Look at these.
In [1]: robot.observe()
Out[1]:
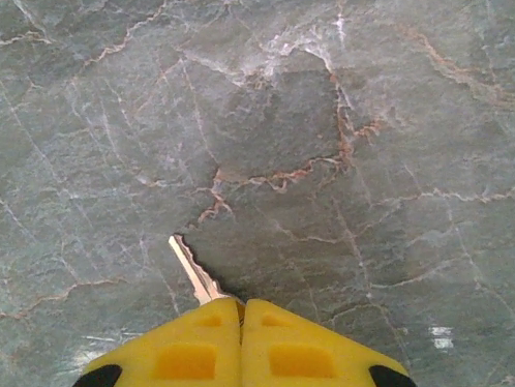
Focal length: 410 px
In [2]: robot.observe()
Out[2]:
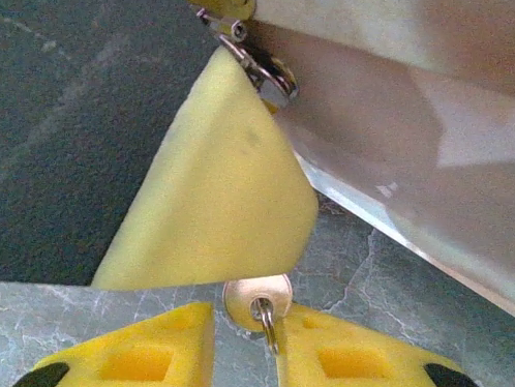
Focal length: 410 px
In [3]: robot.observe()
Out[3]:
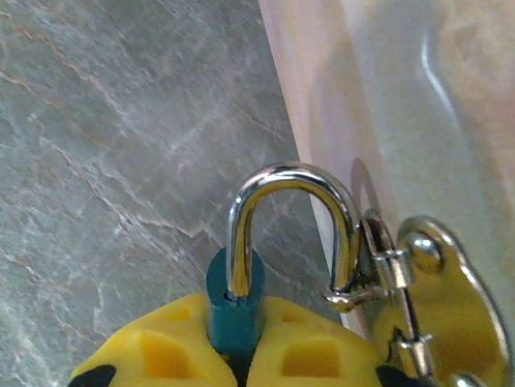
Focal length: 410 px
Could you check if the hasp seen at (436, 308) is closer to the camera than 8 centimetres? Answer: Yes.
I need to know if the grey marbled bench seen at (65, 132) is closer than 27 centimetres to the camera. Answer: Yes.
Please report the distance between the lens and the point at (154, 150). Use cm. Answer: 11.8
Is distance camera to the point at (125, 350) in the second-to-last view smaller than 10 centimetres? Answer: Yes.
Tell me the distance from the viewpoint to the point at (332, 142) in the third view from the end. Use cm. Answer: 9.0
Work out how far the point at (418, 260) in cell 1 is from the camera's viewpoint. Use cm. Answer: 9.4
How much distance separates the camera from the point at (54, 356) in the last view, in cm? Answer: 11.3
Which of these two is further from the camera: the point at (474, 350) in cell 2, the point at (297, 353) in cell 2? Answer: point at (474, 350) in cell 2
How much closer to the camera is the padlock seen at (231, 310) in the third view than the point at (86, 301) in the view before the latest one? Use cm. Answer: 10.4
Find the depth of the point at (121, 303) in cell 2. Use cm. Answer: 17.0
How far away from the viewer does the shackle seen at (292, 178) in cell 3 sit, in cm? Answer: 6.6
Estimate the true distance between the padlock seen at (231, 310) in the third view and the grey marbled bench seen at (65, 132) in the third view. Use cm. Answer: 7.9
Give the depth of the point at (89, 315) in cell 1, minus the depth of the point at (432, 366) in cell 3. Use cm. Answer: 4.4
